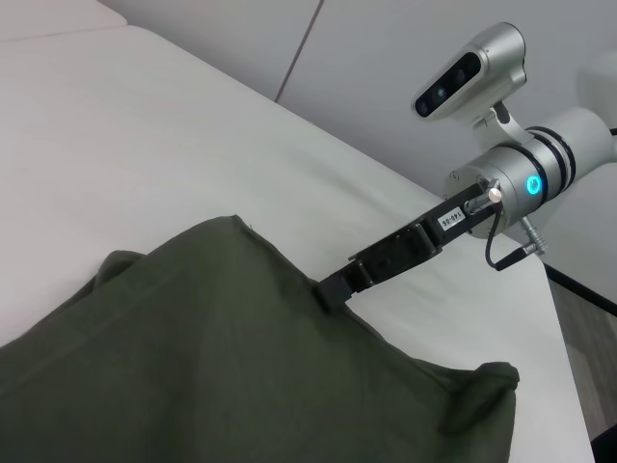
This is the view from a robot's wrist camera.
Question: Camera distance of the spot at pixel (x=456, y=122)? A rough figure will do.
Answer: Estimated at 74 centimeters.

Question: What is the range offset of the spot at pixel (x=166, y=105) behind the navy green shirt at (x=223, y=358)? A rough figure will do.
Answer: Looks like 31 centimeters.

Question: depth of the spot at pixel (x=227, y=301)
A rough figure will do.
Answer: It's roughly 31 centimeters from the lens.

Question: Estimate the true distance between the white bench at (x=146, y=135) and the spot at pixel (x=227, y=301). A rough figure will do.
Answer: ~26 centimeters

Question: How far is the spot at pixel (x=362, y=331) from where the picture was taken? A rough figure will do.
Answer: Its depth is about 37 centimeters.

